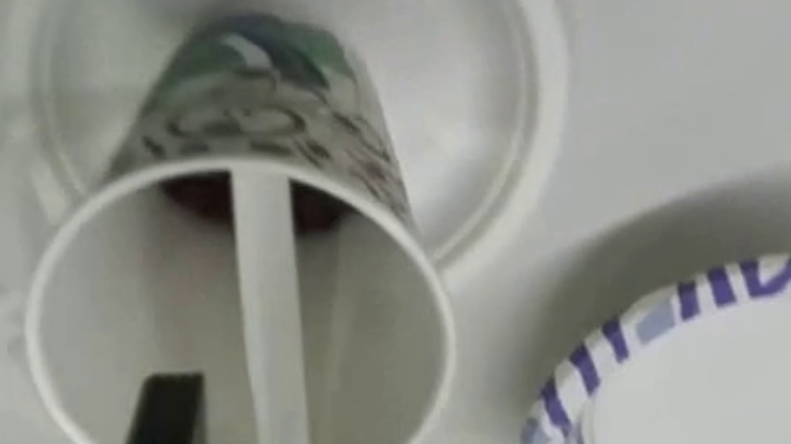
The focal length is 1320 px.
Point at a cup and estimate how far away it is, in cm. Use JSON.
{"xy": [160, 266], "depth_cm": 34.5}
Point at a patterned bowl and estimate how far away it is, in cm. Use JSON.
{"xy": [719, 428], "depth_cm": 42.2}
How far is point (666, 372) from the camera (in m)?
0.41
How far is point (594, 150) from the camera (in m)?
0.37
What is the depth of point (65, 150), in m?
0.37
